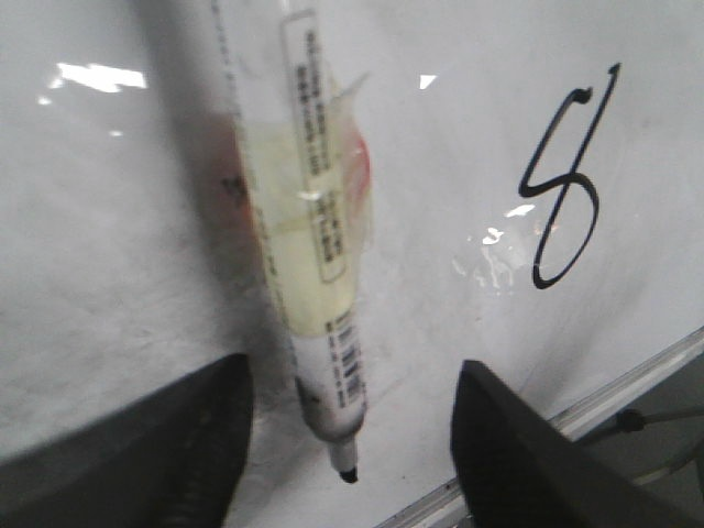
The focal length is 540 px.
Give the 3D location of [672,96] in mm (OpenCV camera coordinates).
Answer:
(121, -55, 208)

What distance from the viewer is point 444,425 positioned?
7.58 inches

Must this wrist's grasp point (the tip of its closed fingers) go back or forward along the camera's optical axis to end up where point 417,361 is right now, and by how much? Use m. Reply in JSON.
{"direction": "forward", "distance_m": 0.051}

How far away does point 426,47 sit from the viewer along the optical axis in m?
0.123

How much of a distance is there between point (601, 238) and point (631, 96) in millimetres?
57

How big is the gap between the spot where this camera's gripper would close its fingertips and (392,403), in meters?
0.055

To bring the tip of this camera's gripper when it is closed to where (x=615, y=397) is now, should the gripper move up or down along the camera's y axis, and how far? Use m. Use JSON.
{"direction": "down", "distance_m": 0.049}

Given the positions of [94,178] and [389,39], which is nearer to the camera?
[94,178]

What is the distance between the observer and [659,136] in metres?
0.215

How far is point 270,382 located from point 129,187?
0.060 metres

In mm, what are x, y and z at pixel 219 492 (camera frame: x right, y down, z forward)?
(-23, 43, 93)

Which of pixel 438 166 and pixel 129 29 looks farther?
pixel 438 166

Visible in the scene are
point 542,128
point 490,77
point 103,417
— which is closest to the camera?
point 103,417

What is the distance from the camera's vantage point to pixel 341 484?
0.166 m

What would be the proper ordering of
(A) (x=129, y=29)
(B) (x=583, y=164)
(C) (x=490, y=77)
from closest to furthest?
(A) (x=129, y=29)
(C) (x=490, y=77)
(B) (x=583, y=164)

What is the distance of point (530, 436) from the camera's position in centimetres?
8.4

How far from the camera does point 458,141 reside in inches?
5.60

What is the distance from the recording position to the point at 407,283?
5.95 inches

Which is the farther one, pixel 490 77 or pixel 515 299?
pixel 515 299

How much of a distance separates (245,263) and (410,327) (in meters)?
0.063

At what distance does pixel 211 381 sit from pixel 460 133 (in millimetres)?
87

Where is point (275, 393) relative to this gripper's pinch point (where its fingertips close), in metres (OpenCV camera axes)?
(-0.019, 0.004, 0.018)

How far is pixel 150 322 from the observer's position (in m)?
0.106

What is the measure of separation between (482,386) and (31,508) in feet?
0.233

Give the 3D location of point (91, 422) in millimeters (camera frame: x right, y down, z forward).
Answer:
(-51, 35, 106)

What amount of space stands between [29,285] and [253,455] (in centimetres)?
7.1

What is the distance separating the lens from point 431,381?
177mm
